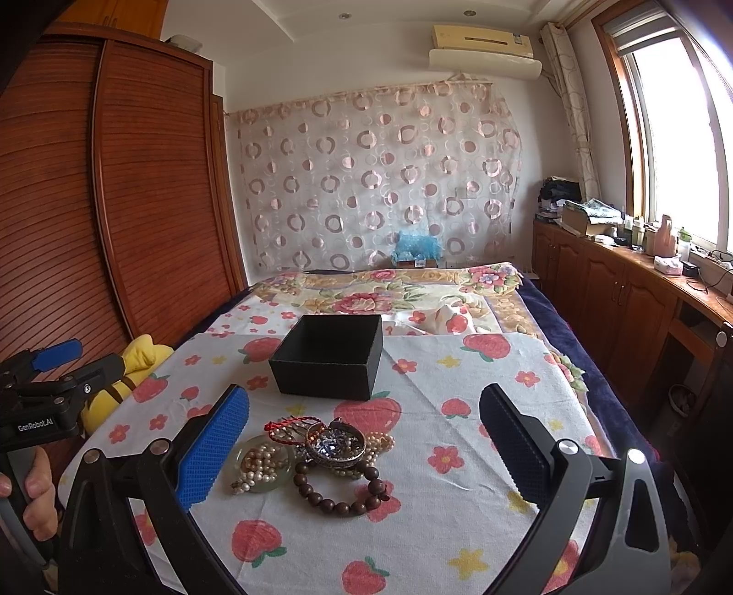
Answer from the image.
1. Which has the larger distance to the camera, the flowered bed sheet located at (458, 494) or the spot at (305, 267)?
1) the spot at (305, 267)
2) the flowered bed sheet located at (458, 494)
1)
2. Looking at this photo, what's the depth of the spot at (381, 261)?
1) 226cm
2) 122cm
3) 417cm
1)
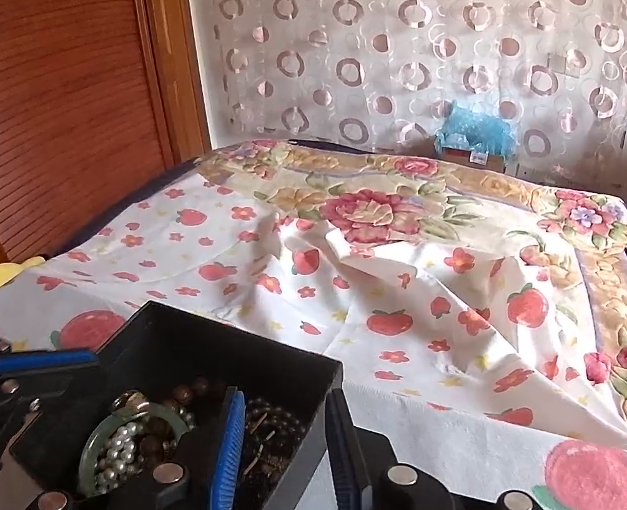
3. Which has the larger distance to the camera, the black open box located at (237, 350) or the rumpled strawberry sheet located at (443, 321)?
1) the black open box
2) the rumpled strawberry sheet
2)
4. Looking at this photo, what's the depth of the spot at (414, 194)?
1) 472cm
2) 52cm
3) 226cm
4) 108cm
4)
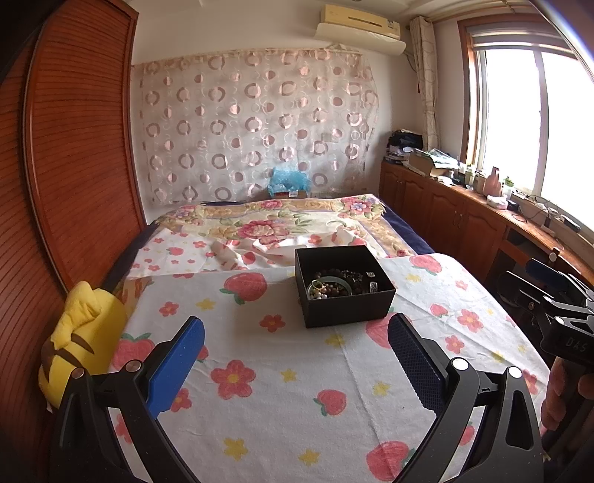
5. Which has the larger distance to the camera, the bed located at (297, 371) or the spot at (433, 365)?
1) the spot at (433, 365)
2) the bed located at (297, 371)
2)
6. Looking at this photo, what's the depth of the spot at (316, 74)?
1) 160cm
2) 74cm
1)
